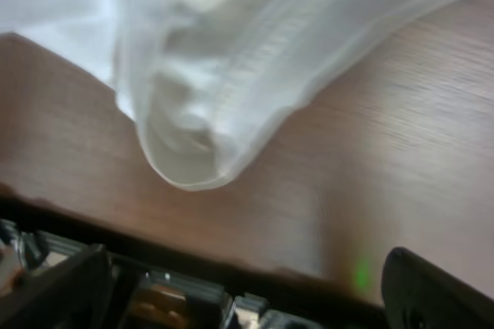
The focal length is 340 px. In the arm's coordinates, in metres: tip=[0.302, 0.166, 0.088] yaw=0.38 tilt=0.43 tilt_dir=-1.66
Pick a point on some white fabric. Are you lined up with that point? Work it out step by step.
White fabric: pixel (218, 31)
Going straight down, the gripper lands at: (291, 61)
Error right in the image ~ -0.035 m
Error up in the image ~ 0.013 m
Image right, in the arm's axes = (cos(yaw), sin(yaw)) = (cos(0.38), sin(0.38)) = (0.929, 0.371)
Image up, in the arm's axes = (-sin(yaw), cos(yaw)) = (-0.371, 0.929)
Move = error right * image right + error up * image up = -0.035 * (0.929, 0.371) + 0.013 * (-0.371, 0.929) = (-0.037, -0.001) m
New position = tip + move = (0.302, 0.166) + (-0.037, -0.001) = (0.265, 0.165) m
Length of the move = sqrt((-0.037)**2 + (-0.001)**2) = 0.037 m
Lined up (within 0.02 m)? 0.037 >= 0.02, so no
